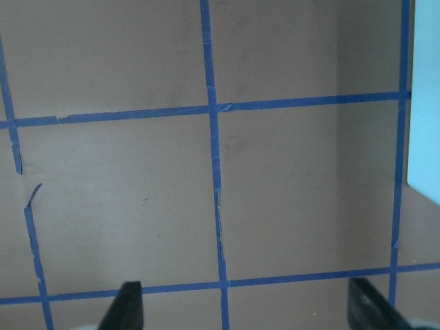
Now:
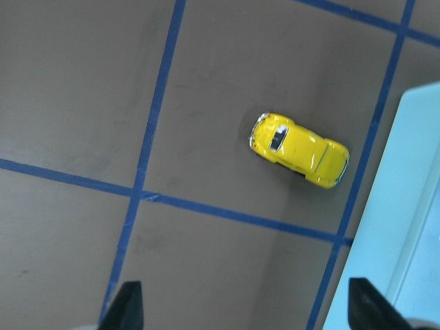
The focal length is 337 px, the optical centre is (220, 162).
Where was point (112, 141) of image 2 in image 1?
[180, 70]
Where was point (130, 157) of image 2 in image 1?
[198, 79]
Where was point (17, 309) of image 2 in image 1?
[150, 231]
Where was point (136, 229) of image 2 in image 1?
[222, 139]
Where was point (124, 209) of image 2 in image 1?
[207, 125]
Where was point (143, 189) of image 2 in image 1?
[217, 102]
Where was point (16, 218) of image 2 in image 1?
[126, 158]
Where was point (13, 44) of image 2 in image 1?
[78, 14]
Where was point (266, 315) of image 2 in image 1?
[354, 183]
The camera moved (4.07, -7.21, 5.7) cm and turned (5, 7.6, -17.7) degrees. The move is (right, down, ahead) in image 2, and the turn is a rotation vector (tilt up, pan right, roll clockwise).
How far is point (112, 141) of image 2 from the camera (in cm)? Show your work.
In image 1: (180, 70)
Lens distortion: small
Corrected for the turn = (180, 70) rotated by (-5, -7.6, 17.7) degrees = (161, 85)
Shift in y = 85 - 141 = -56 px
Pixels from centre = 85 - 162 = -77 px
Depth = (focal length · move down - pixels from centre · move ahead) / shift = (337 · (-7.21) - (-77) · 5.7) / (-56) = (-2429.77 - (-438.9)) / (-56) = -1990.87 / (-56) = 35.6 cm
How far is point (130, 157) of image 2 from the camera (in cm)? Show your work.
In image 1: (198, 79)
Lens distortion: small
Corrected for the turn = (198, 79) rotated by (-5, -7.6, 17.7) degrees = (176, 99)
Shift in y = 99 - 157 = -58 px
Pixels from centre = 99 - 162 = -63 px
Depth = (focal length · move down - pixels from centre · move ahead) / shift = (337 · (-7.21) - (-63) · 5.7) / (-58) = (-2429.77 - (-359.1)) / (-58) = -2070.67 / (-58) = 35.7 cm
